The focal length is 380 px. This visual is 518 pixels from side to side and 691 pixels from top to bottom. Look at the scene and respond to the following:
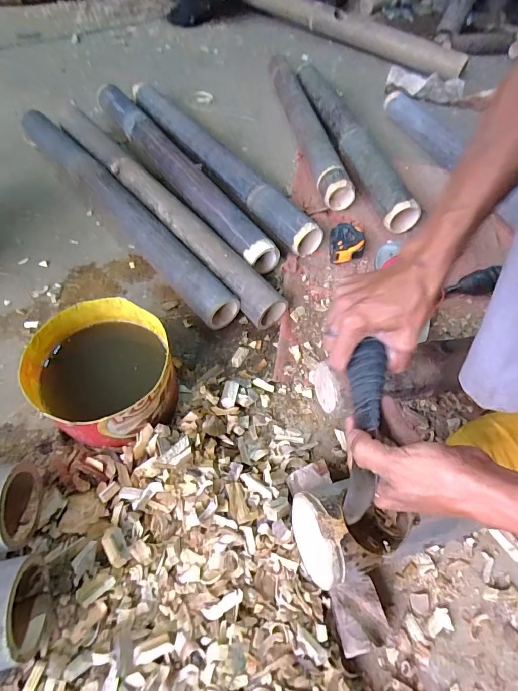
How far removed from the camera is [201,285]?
518mm

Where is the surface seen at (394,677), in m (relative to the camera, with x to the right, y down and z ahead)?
(0.121, 0.295, 0.336)

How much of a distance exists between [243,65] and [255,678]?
1.36 m

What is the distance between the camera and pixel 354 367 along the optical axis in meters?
0.34

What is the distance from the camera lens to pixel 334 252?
0.61 meters

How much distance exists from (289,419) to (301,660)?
233 millimetres

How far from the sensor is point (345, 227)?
62.9 cm

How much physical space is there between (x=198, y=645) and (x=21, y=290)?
512mm

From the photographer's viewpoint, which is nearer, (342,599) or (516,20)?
(342,599)

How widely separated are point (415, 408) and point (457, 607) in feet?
0.70

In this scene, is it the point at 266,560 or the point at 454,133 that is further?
the point at 454,133

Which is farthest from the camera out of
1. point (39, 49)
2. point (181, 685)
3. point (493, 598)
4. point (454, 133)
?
point (39, 49)

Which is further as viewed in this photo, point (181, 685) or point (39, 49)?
point (39, 49)

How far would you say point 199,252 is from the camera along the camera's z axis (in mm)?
572

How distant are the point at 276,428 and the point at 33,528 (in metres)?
0.27

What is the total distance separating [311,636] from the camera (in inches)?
12.79

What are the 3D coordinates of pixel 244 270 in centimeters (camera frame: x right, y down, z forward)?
(-2.1, -10.9, 54.3)

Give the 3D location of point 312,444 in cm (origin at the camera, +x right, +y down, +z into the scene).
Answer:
(6.4, 11.9, 45.3)

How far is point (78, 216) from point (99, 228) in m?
0.05

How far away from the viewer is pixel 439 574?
386 mm

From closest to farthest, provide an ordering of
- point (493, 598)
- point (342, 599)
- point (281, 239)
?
point (342, 599) → point (493, 598) → point (281, 239)

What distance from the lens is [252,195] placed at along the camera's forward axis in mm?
651

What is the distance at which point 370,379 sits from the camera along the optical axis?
1.056 ft
